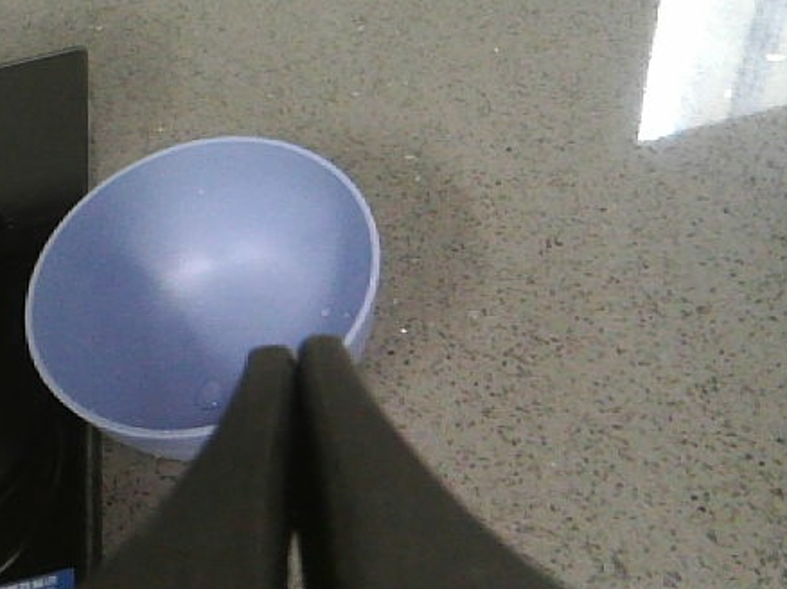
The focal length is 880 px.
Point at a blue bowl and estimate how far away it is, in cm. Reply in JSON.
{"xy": [223, 248], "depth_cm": 42.8}
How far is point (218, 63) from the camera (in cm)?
56.6
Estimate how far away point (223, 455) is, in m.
0.085
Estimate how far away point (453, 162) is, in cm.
47.7
